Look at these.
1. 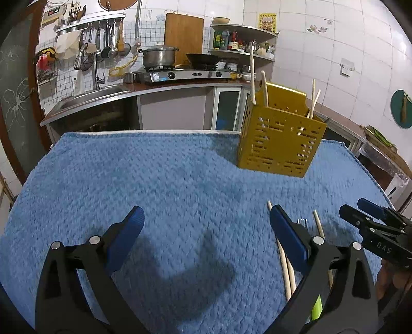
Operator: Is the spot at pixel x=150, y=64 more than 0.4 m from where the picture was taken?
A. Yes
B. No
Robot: A
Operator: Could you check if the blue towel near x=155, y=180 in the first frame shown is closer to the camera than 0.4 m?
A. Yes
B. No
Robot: A
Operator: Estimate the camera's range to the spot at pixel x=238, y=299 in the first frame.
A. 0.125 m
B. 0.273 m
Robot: A
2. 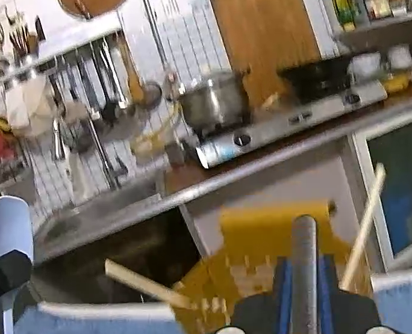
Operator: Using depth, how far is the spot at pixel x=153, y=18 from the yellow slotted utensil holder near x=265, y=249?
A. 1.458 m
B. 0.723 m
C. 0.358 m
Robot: A
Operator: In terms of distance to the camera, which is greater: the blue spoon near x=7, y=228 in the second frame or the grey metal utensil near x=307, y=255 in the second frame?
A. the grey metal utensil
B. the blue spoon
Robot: B
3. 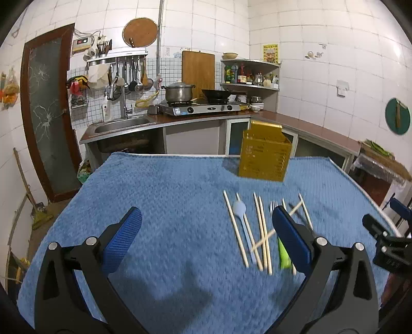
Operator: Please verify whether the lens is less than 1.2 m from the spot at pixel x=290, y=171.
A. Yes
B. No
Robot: A
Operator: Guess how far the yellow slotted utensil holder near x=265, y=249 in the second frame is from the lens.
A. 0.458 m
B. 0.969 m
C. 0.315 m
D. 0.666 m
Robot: C
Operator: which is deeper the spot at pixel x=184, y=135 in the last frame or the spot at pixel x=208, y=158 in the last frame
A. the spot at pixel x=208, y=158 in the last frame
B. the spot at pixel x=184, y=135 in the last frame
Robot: B
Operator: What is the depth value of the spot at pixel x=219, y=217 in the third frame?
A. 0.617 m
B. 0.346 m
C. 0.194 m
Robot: B
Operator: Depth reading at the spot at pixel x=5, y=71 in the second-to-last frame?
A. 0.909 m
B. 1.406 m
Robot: B
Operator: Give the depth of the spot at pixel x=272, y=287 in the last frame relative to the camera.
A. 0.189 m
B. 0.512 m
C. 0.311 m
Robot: A
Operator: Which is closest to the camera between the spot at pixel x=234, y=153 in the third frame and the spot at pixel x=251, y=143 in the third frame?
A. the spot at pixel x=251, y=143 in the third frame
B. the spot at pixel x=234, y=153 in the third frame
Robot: A
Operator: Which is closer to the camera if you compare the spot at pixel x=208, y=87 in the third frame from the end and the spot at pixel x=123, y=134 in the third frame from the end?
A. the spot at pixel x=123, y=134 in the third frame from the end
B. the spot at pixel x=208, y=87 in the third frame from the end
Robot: A
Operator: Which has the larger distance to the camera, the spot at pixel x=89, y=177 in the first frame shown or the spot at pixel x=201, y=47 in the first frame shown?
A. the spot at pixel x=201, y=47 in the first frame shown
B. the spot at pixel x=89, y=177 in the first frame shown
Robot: A
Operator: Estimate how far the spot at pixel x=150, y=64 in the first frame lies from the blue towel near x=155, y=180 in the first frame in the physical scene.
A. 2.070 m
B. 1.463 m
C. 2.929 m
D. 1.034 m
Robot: D
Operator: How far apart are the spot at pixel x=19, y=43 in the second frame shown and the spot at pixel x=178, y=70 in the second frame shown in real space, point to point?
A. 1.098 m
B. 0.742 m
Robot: B
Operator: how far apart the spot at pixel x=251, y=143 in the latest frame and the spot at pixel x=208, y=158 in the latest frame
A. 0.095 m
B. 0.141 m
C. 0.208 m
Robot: C
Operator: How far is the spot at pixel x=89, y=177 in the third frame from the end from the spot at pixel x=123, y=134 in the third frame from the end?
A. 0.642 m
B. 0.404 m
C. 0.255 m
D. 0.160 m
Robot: D
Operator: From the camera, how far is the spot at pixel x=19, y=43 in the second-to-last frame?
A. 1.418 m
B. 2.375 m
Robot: A
